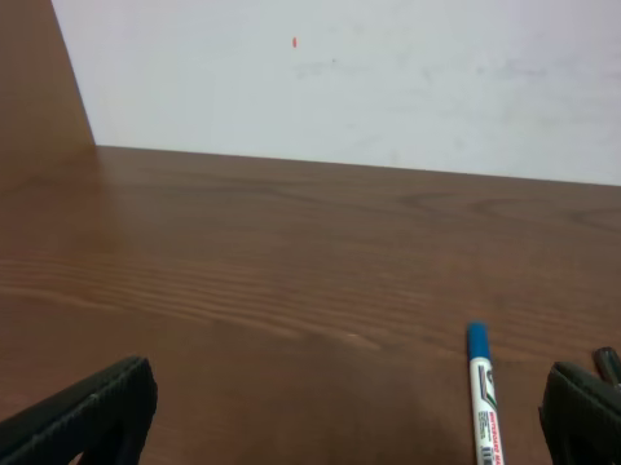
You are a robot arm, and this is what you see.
> Along the approach axis only, how far from the fingertips to the blue-capped white marker at (x=485, y=407)?
~11.6cm
> how far is the black marker at (x=606, y=357) away from the gripper tips
~28.8cm
> From the jaws, how far left or right is the blue-capped white marker at (x=485, y=407)?
Right: 8.8cm
> Using the camera on my hand, how far up or down is the blue-capped white marker at (x=485, y=407) from where I point?
Down: 14.1cm
